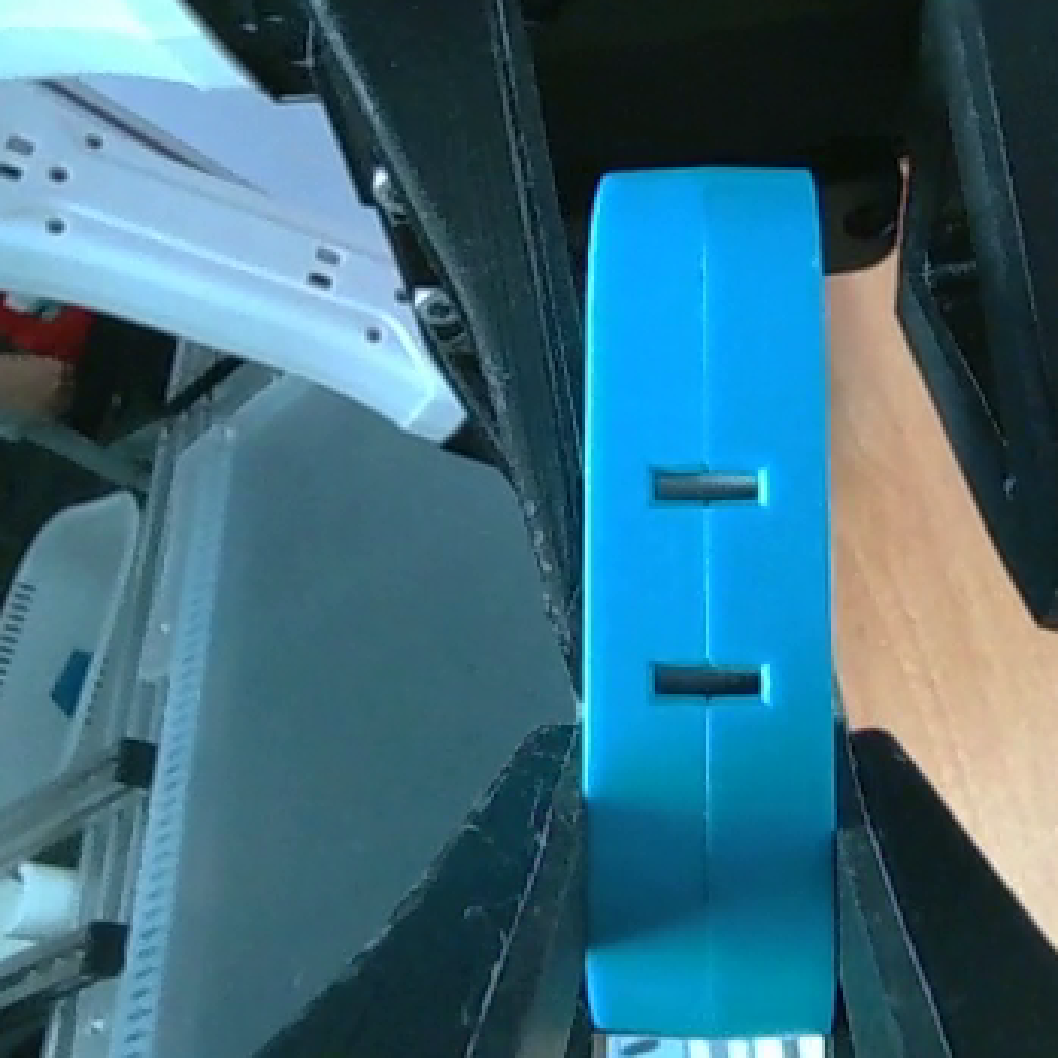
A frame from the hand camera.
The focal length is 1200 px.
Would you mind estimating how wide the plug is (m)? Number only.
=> 0.016
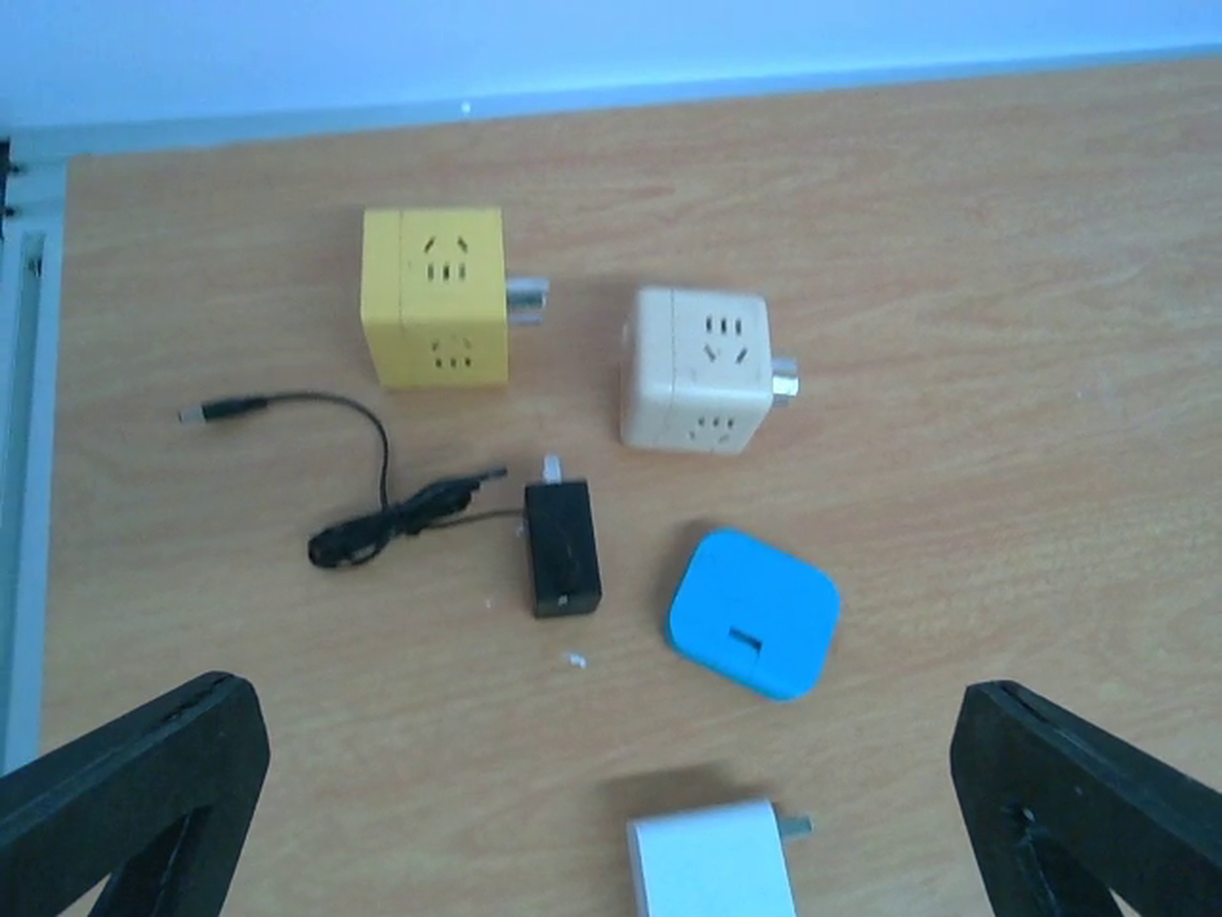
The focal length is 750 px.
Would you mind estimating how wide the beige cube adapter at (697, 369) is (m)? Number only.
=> 0.060
